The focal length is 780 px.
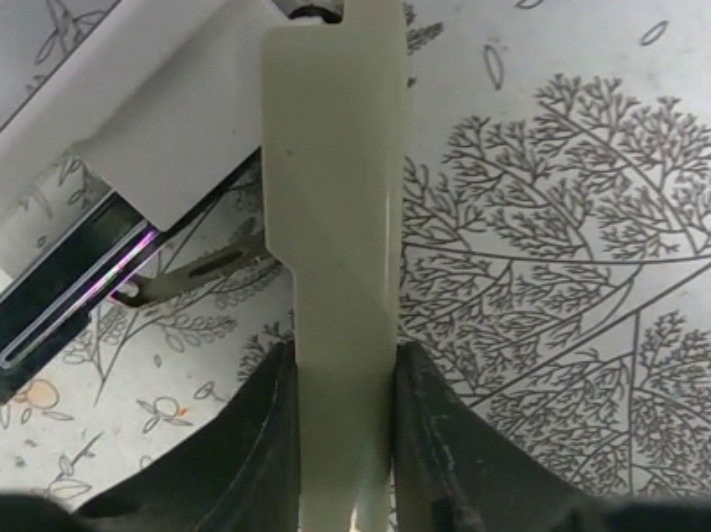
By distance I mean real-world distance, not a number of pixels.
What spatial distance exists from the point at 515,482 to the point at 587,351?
73 mm

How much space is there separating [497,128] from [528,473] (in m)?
0.07

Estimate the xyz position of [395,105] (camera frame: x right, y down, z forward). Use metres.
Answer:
(0.006, -0.023, 0.110)

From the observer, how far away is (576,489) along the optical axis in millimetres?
79

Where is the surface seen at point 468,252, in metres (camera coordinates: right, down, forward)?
(0.021, -0.003, 0.146)

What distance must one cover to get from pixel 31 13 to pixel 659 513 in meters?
0.14

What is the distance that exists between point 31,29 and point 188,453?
3.45 inches

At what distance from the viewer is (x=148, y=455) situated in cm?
9.0

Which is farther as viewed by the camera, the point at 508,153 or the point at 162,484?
the point at 508,153

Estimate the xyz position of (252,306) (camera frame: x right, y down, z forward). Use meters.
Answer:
(-0.021, 0.008, 0.159)

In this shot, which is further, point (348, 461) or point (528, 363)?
point (528, 363)

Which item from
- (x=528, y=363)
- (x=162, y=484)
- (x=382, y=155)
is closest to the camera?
(x=162, y=484)

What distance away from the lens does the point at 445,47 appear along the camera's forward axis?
5.12 inches

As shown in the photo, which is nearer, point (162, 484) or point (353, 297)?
point (162, 484)

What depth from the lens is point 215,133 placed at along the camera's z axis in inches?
4.77

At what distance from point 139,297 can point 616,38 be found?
4.03 inches

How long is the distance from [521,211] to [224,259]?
0.190ft

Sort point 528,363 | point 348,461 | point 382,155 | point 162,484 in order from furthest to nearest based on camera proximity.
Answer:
point 528,363, point 348,461, point 382,155, point 162,484

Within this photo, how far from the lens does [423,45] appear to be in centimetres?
13.1

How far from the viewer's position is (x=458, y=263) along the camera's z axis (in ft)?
0.48

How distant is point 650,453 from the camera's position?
16.1 cm

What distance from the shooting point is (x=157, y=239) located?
0.13 m

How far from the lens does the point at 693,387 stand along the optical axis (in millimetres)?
152
